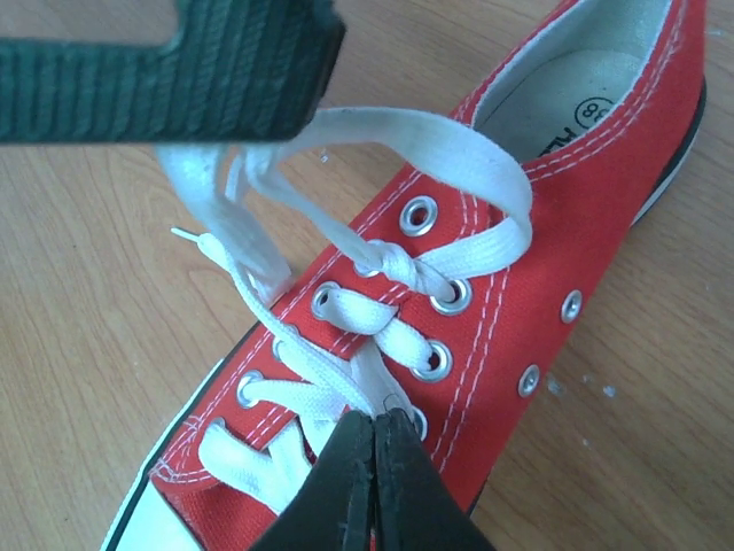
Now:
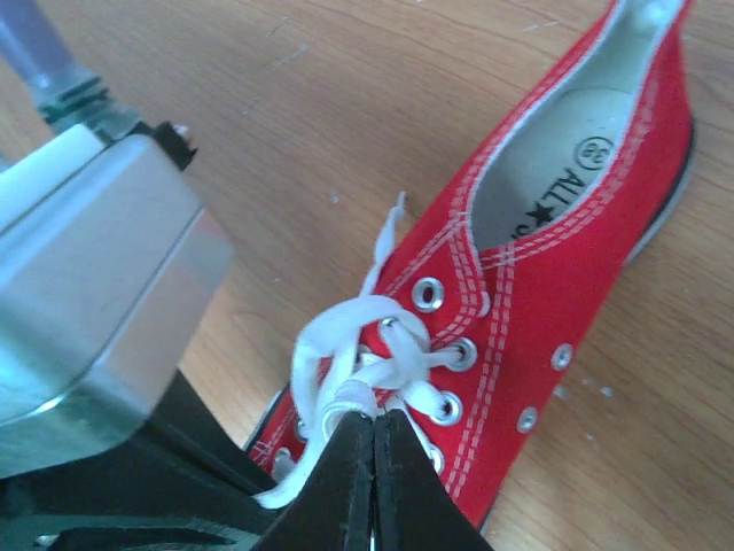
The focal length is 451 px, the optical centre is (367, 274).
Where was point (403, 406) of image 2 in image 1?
[379, 358]
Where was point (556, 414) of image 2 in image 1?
[548, 413]
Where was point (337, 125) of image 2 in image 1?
[338, 86]
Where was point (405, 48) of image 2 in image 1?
[422, 19]
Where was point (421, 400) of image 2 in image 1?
[401, 348]
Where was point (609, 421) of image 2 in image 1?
[610, 426]
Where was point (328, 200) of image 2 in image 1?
[317, 159]
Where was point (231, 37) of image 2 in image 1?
out of view
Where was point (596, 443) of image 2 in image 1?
[593, 450]
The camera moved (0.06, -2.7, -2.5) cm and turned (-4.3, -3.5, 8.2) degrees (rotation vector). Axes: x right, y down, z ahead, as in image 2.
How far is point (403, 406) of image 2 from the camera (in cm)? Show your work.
In image 1: (379, 358)
Lens distortion: small
Corrected for the turn = (379, 358) rotated by (4.3, 3.5, -8.2) degrees = (416, 319)
Parallax in y = 319 - 406 = -87 px
Pixels from centre = 319 - 274 = 45 px
Depth = (focal length × move down - pixels from centre × move ahead) / parallax = (451 × (-2.7) - 45 × (-2.5)) / (-87) = (-1217.7 - (-112.5)) / (-87) = -1105.2 / (-87) = 12.7 cm
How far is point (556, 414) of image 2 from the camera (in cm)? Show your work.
In image 1: (548, 413)
Lens distortion: small
Corrected for the turn = (548, 413) rotated by (4.3, 3.5, -8.2) degrees = (593, 351)
Parallax in y = 351 - 414 = -63 px
Pixels from centre = 351 - 274 = 77 px
Depth = (focal length × move down - pixels from centre × move ahead) / parallax = (451 × (-2.7) - 77 × (-2.5)) / (-63) = (-1217.7 - (-192.5)) / (-63) = -1025.2 / (-63) = 16.3 cm
